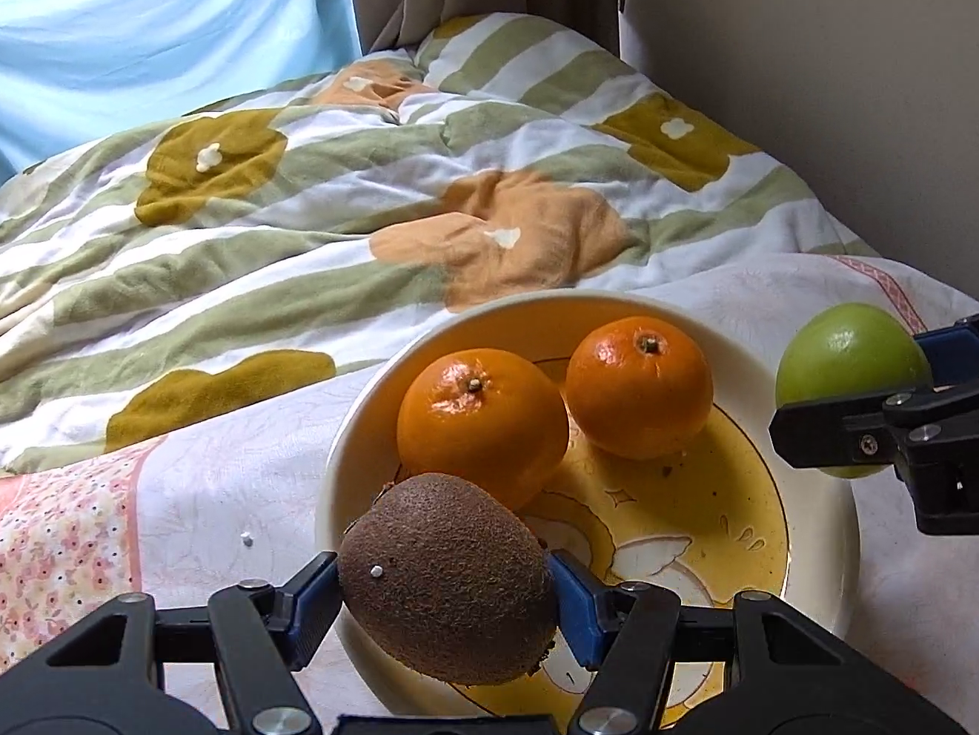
Suppose a robot must pull the green apple, not push it, so it lines up with the image centre. Which side of the green apple should the gripper hold, right or left?
Answer:
Left.
From the camera's spot, on which side of the green apple should I tell someone to look for the brown kiwi, left or right?
Answer:
Left.
If the photo were rotated 90 degrees clockwise, which would be further left: the brown kiwi or the green apple?
Answer:
The brown kiwi.
